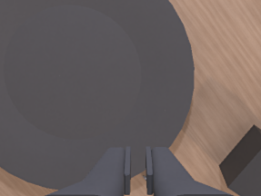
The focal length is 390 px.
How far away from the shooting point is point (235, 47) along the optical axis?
0.427m

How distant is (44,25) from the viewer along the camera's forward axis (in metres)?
0.423

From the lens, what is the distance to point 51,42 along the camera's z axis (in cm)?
42.9

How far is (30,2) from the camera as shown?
41.3 centimetres

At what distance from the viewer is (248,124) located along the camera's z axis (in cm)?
45.2

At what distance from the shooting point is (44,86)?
0.443 m

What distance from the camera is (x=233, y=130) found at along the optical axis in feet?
1.491

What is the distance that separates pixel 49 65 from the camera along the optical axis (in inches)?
17.17
